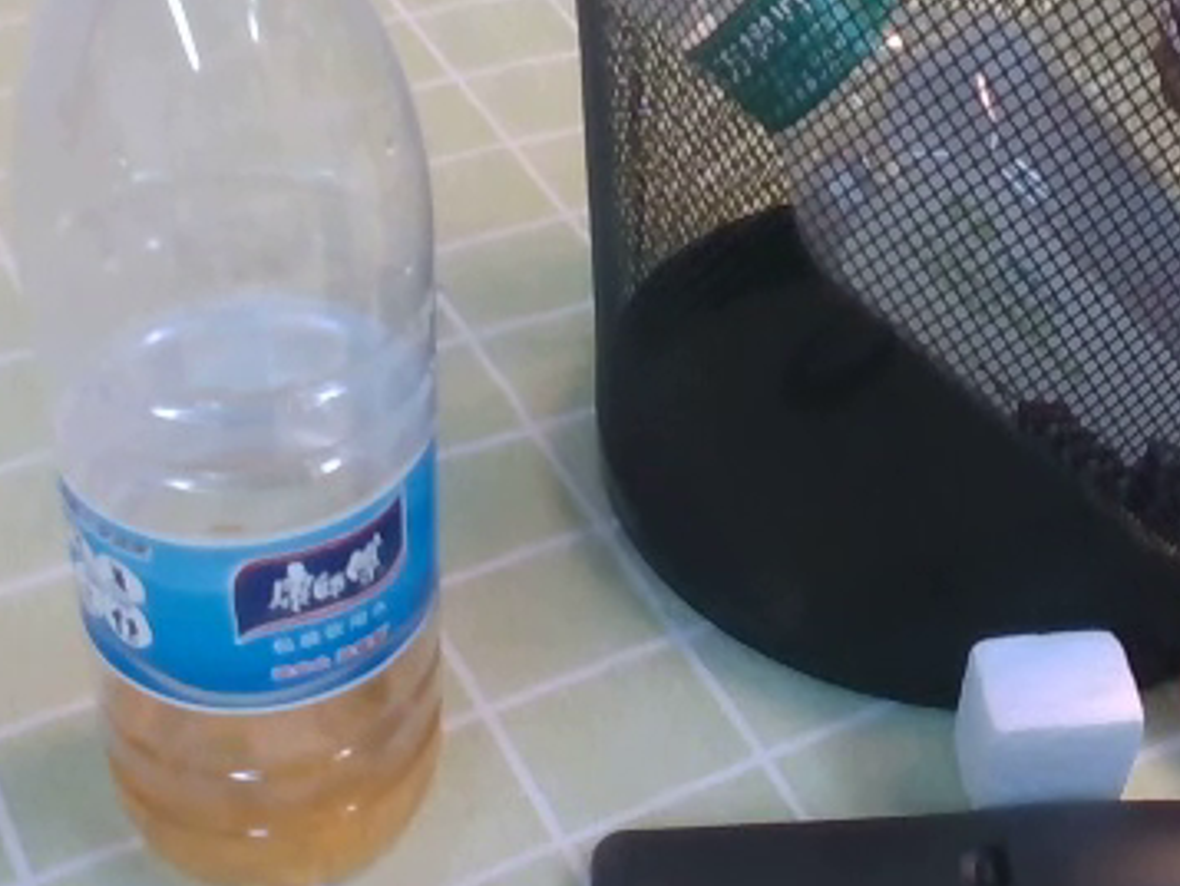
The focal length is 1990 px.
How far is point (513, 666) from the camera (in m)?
0.443
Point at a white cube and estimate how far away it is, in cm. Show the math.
Position in the image: (1052, 715)
Endpoints: (955, 722), (1140, 711)
Apparent span = √((1140 - 955)² + (722 - 711)²) = 185 px
True span ≈ 3.9 cm
Depth = focal length × true span / apparent span = 1990 × 3.9 / 185 = 42.0 cm
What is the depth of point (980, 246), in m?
0.369
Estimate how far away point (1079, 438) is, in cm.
40.2
